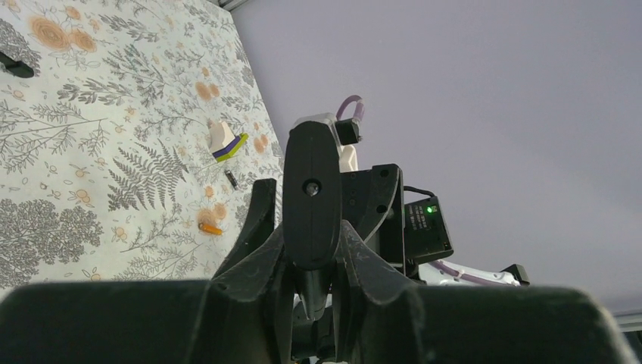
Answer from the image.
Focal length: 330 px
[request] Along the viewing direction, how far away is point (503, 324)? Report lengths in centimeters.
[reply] I'd say 3.1 centimeters.
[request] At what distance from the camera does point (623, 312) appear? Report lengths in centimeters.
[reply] The depth is 74.2 centimeters.
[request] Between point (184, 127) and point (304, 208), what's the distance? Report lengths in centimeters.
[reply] Just about 53.2 centimeters.
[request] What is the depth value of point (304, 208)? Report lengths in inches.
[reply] Point (304, 208) sits about 3.4 inches away.
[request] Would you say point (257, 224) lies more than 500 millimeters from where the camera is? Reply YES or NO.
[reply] NO
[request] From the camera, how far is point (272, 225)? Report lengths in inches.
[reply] Point (272, 225) sits about 10.9 inches away.
